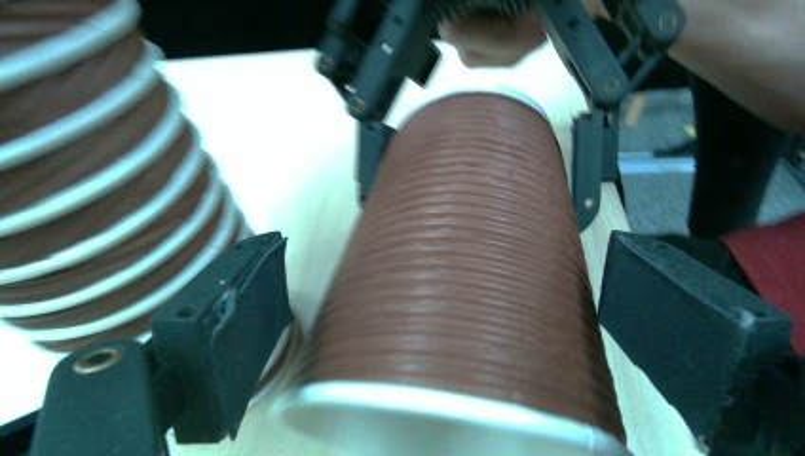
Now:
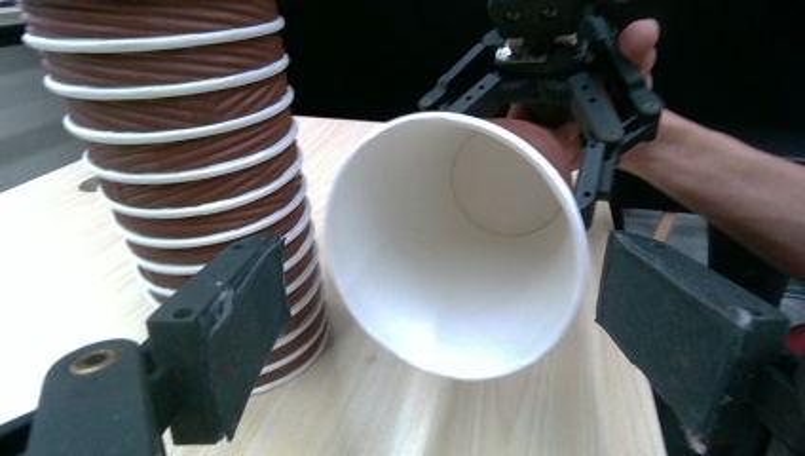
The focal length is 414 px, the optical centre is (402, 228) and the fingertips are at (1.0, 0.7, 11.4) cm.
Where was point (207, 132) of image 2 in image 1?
[47, 146]
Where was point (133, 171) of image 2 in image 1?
out of view
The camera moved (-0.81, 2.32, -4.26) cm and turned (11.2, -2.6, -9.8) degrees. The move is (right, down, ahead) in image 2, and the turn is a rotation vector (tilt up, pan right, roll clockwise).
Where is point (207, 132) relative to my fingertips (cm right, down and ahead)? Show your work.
Same point in image 1: (47, 146)
Lens distortion: small
With the camera's turn undone = (47, 146) rotated by (-11.2, 2.6, 9.8) degrees = (100, 176)
Shift in x = 100 − 207 = -107 px
Pixels from centre = 100 − 402 = -302 px
Depth = (focal length × move right − pixels from centre × move ahead) ÷ shift = (414 × (-0.81) − (-302) × (-4.26)) ÷ (-107) = (-335.34 − 1286.52) ÷ (-107) = -1621.86 ÷ (-107) = 15.2 cm
Right of the camera = (x − centre x) × depth ÷ focal length = (207 − 402) × 15.2 ÷ 414 = -7.2 cm
Down from the camera = (y − centre y) × depth ÷ focal length = (132 − 228) × 15.2 ÷ 414 = -3.5 cm
Offset = (right, down, depth) − fingertips = (-7.2, -3.5, 15.2) − (1.0, 0.7, 11.4) = (-8.2, -4.2, 3.8) cm
Would the fingertips close on that exact spot? no
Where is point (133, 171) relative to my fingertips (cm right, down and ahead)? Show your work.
Same point in image 1: out of view, so can't triangulate
Depth by eye ≈ 15.1 cm
Right of the camera = (x − centre x) × depth ÷ focal length = (133 − 402) × 15.1 ÷ 414 = -9.8 cm
Down from the camera = (y − centre y) × depth ÷ focal length = (171 − 228) × 15.1 ÷ 414 = -2.1 cm
Offset = (right, down, depth) − fingertips = (-9.8, -2.1, 15.1) − (1.0, 0.7, 11.4) = (-10.8, -2.8, 3.7) cm
Would the fingertips close on that exact spot? no
